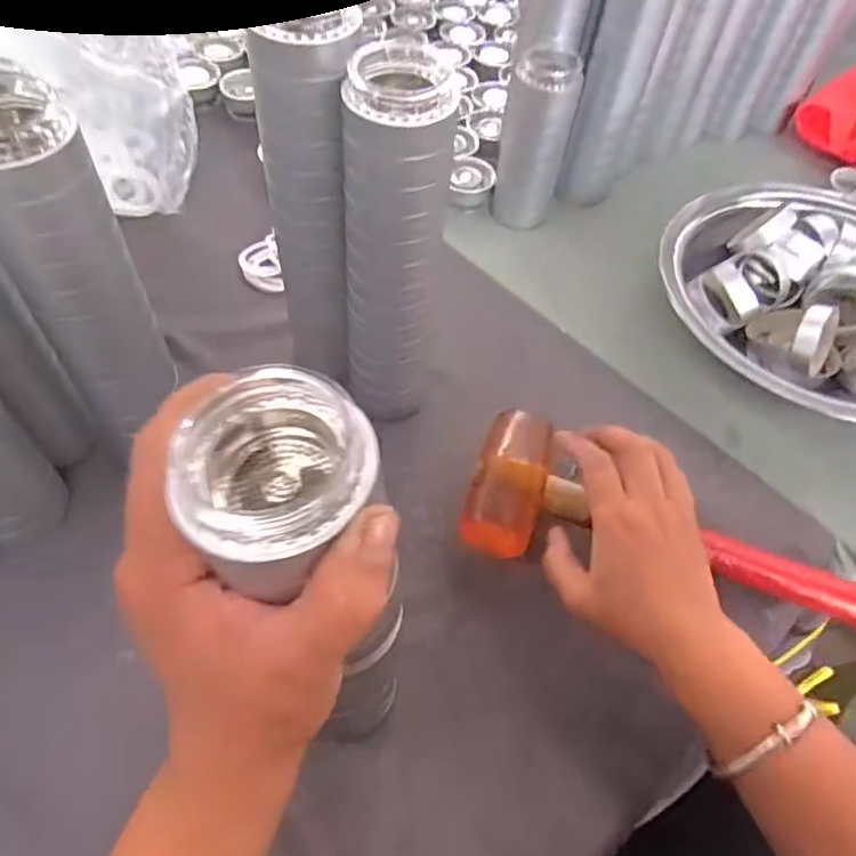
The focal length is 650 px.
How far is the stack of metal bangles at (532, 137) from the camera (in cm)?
67.4
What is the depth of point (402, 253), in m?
0.432
